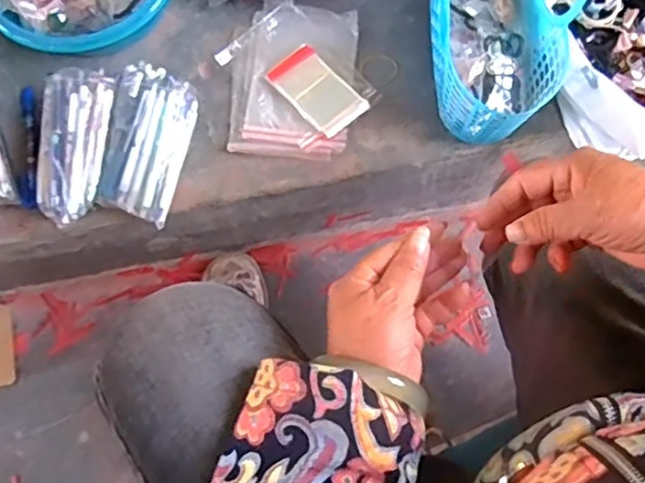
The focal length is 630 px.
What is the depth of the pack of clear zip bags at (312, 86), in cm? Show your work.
Endpoints: (285, 57), (352, 124)
Real size: about 11.3 cm
Size in the image = sqrt((352 - 285)^2 + (124 - 57)^2) = 95 px
Depth = focal length * real size / size in the image = 630 * 11.3 / 95 = 74.9 cm
